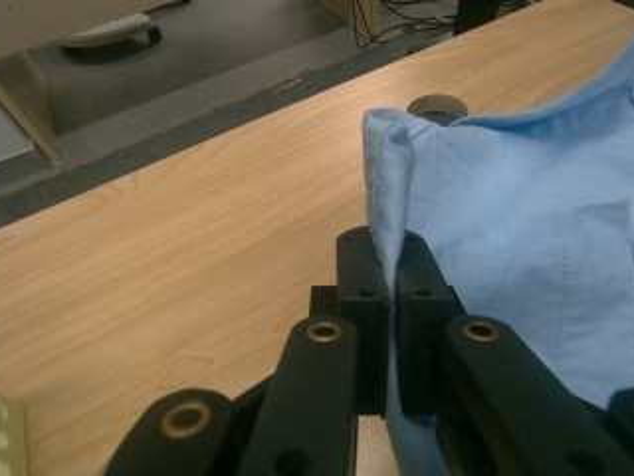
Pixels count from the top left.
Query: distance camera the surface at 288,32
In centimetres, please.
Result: Maybe 168.2 centimetres.
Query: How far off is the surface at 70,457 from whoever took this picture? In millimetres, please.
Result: About 221 millimetres.
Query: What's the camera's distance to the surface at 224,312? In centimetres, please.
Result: The depth is 26.0 centimetres.
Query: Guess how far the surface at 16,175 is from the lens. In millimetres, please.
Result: Maybe 1341 millimetres.
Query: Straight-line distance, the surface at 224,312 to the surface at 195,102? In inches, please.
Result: Looks like 53.7 inches.
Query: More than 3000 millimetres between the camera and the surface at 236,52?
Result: Nope
